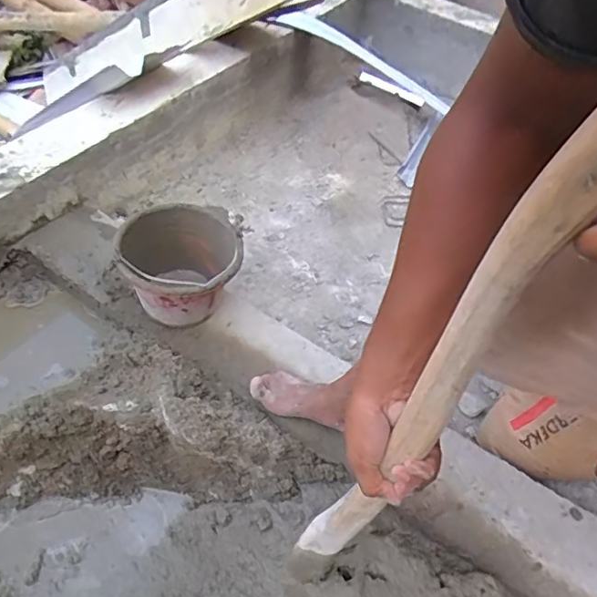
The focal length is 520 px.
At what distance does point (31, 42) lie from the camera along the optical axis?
2.394 m

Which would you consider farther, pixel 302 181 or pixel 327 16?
pixel 327 16

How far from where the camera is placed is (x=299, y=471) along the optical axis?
91.4cm

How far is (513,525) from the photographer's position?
885mm

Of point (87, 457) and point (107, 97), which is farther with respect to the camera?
point (107, 97)

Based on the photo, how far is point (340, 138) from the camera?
1841 millimetres

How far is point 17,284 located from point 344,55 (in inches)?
58.41

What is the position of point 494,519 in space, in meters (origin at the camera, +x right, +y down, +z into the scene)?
(0.335, 0.381, 0.892)

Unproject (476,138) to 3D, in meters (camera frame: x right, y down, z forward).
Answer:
(0.122, -0.108, 0.388)

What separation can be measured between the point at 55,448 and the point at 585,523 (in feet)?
3.053

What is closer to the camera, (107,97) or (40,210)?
(40,210)

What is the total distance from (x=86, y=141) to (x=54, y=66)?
114.3 centimetres

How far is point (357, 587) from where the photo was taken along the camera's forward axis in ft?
2.079

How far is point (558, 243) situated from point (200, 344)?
0.837m

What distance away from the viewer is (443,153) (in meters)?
0.403

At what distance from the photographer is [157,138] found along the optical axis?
1.430 meters

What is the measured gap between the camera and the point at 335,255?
1463mm

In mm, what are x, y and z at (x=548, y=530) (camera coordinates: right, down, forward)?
(423, 398, 888)

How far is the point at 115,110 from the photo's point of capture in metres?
1.330

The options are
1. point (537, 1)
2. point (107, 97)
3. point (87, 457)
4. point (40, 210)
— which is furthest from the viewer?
point (107, 97)

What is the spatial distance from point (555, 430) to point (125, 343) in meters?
0.819

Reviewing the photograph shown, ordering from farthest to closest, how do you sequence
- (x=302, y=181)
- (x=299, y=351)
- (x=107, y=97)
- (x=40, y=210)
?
1. (x=302, y=181)
2. (x=107, y=97)
3. (x=40, y=210)
4. (x=299, y=351)

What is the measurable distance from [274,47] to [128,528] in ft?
4.926
